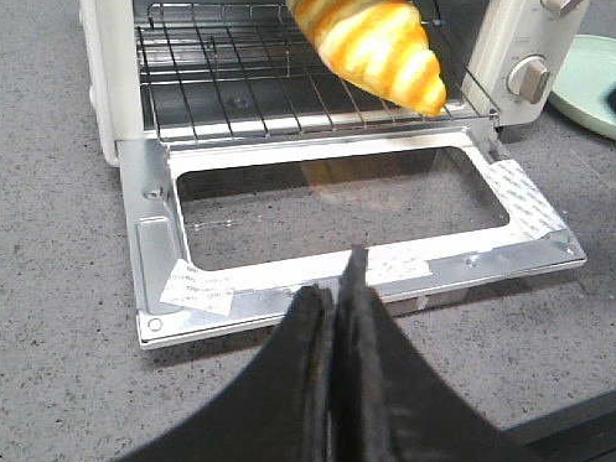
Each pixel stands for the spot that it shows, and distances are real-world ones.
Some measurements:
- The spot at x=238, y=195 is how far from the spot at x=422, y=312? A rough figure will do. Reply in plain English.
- Looks like 16 cm.
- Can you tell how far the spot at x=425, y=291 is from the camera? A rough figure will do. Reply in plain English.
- It's 36 cm away.
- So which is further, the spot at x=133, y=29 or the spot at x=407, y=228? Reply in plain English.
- The spot at x=407, y=228 is farther.
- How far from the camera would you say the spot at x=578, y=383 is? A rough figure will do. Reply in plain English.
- It's 37 cm away.
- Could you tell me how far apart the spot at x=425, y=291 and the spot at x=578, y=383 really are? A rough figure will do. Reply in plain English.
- It's about 11 cm.
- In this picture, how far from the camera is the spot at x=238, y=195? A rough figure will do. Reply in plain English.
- About 45 cm from the camera.
